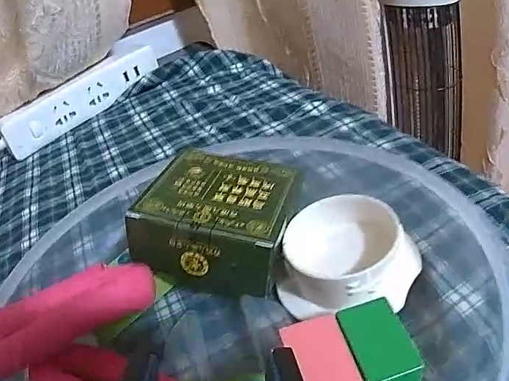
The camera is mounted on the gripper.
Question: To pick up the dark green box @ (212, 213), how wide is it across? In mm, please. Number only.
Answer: 66

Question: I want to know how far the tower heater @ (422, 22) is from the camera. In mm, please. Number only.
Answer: 464

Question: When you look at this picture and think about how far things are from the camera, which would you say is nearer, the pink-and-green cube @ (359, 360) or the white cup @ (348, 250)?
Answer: pink-and-green cube

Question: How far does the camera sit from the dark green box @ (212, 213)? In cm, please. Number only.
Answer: 18.9

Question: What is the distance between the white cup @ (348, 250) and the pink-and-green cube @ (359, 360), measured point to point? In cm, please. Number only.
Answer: 7.1

